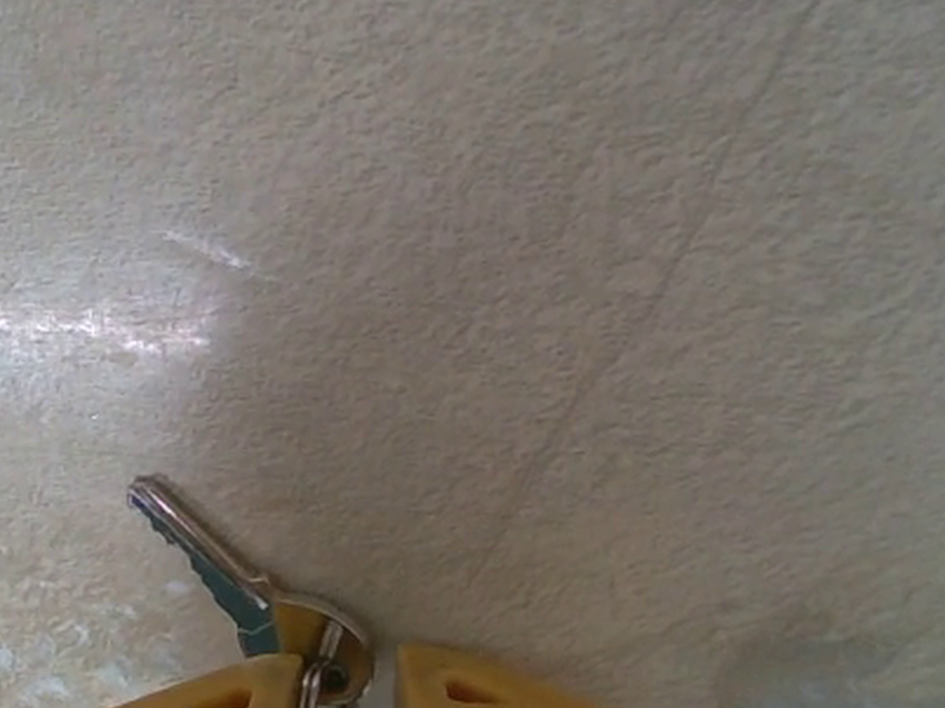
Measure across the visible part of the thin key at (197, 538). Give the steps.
Real size ≈ 2.2 cm
Endpoints: (149, 475), (279, 645)
Size in pixels = sqrt((279 - 149)^2 + (645 - 475)^2) = 214 px
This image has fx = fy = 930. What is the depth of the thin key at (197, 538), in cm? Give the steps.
Depth = focal length * real size / size in pixels = 930 * 2.2 / 214 = 9.6 cm
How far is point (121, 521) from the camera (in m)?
0.09
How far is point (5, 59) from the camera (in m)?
0.07
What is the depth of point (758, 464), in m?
0.07
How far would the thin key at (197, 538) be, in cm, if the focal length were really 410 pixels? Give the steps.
Depth = focal length * real size / size in pixels = 410 * 2.2 / 214 = 4.2 cm
